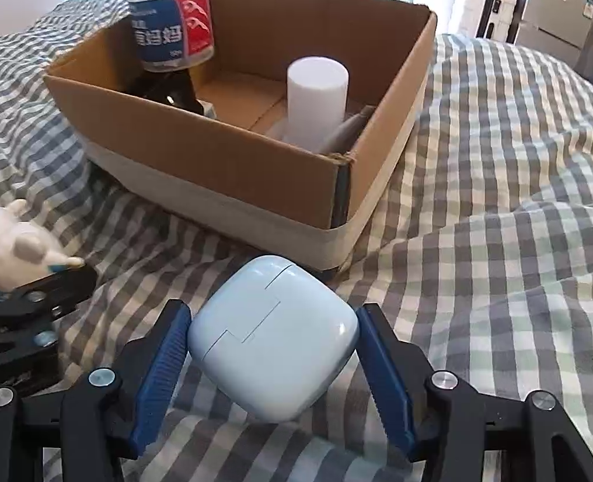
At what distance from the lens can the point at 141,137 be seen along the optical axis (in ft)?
0.55

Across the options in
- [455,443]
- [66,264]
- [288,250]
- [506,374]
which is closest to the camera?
[455,443]

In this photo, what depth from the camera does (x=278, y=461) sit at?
0.11 meters

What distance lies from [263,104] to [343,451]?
28.3 cm

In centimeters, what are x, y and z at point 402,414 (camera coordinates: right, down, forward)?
(2.4, 3.9, 7.2)

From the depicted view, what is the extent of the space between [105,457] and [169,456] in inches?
3.54

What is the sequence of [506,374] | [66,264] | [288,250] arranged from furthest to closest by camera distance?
[288,250]
[66,264]
[506,374]

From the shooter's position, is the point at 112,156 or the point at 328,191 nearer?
the point at 328,191

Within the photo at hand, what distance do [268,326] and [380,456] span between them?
0.06 meters

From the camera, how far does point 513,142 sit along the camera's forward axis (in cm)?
24.0

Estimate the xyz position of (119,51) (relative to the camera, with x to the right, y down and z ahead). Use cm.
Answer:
(-13.7, -14.7, 22.8)

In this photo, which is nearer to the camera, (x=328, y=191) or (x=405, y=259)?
(x=328, y=191)

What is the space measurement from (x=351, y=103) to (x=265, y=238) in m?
0.18

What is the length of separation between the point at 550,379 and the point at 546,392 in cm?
5.0

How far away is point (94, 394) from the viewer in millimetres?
67

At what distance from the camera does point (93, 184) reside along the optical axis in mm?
254

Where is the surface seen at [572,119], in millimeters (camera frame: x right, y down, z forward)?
(251, -102, 239)

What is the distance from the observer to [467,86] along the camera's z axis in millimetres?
290

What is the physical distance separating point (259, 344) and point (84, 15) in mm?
684

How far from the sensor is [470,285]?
6.76 inches

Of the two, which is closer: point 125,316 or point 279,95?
point 125,316

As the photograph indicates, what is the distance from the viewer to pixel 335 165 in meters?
0.13

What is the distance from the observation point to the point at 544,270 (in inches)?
6.09
